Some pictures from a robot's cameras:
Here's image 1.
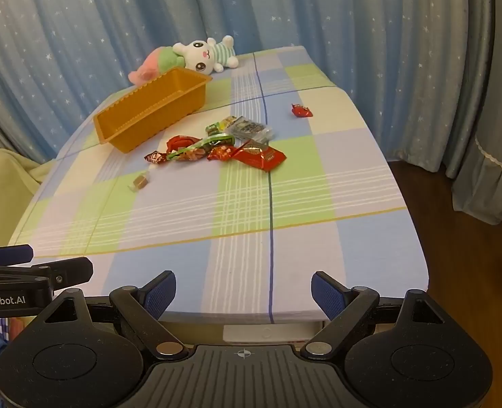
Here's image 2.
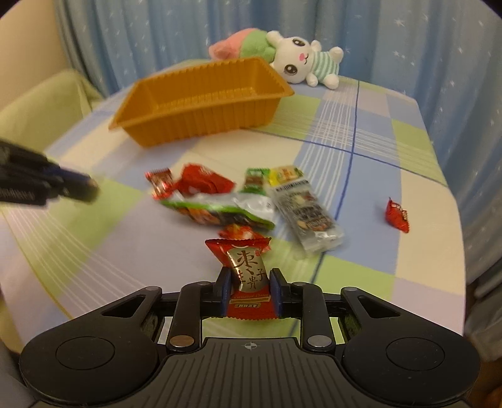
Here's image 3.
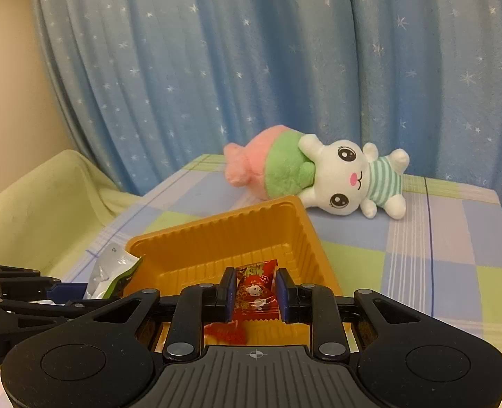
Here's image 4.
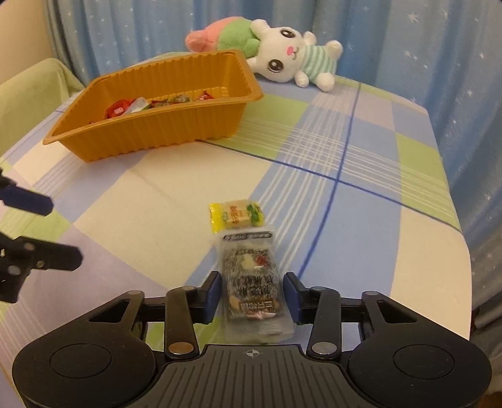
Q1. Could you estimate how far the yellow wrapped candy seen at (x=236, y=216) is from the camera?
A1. 0.202 meters

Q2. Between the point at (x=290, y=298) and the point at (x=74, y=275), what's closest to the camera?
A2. the point at (x=290, y=298)

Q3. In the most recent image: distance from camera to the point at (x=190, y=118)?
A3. 0.254 meters

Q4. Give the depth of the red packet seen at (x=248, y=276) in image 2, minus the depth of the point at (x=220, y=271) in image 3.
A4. -0.239 meters

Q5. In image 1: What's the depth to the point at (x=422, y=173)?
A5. 1.230 meters

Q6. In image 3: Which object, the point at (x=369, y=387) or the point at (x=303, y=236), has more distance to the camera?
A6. the point at (x=303, y=236)

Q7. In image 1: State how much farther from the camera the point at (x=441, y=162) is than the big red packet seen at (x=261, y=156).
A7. 0.874 meters

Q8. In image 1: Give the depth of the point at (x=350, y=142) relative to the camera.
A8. 0.368 meters

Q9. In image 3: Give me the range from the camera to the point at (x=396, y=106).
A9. 0.493 meters

